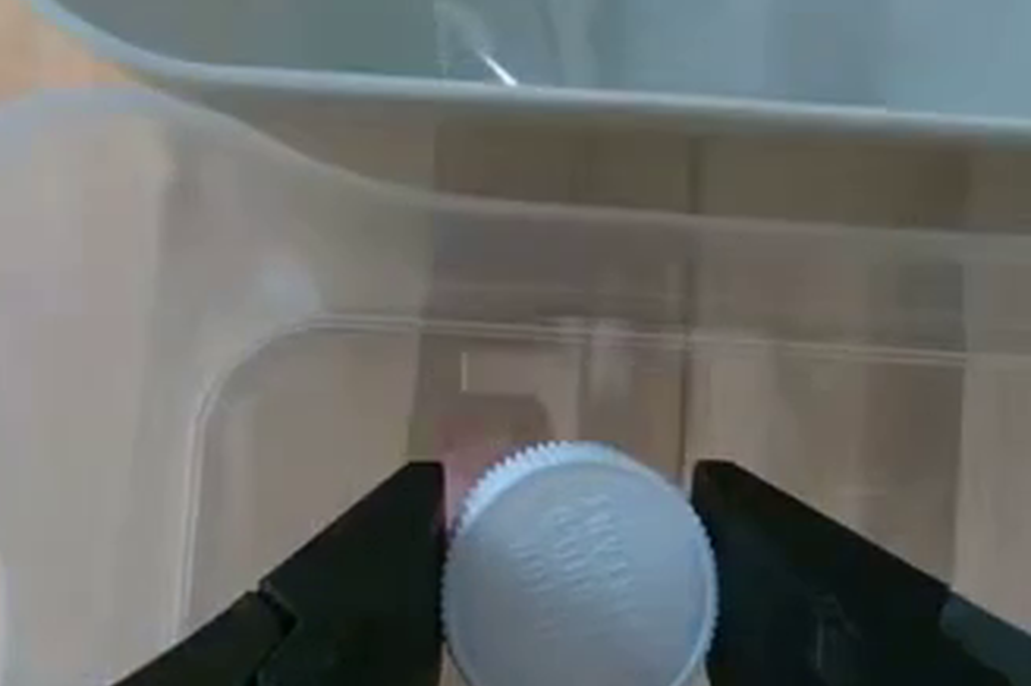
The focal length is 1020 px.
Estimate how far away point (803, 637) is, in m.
0.07
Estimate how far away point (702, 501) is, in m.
0.10
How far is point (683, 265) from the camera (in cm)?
16.2
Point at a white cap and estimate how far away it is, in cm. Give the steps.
Pixel: (573, 586)
Edges: (448, 543), (708, 638)
Span in pixels = √((708 − 448)² + (638 − 543)²) = 277 px
Real span ≈ 2.4 cm
Distance from the camera = focal length × real span ÷ span in pixels = 1020 × 2.4 ÷ 277 = 8.8 cm
